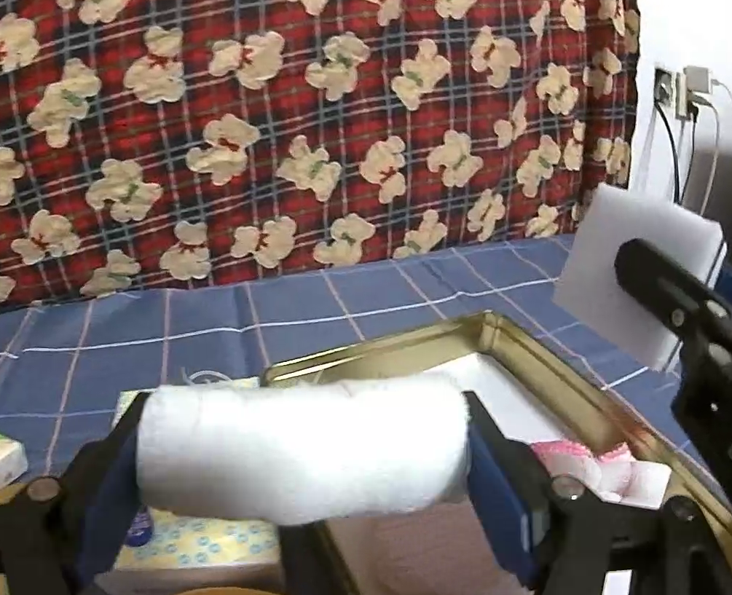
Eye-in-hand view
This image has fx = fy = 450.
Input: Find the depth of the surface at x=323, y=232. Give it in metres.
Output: 0.519 metres
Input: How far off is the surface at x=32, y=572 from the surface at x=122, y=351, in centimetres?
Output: 36.3 centimetres
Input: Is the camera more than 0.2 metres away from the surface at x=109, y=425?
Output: yes
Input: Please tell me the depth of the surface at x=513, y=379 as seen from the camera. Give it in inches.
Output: 13.5 inches
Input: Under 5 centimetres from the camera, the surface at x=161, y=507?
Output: no
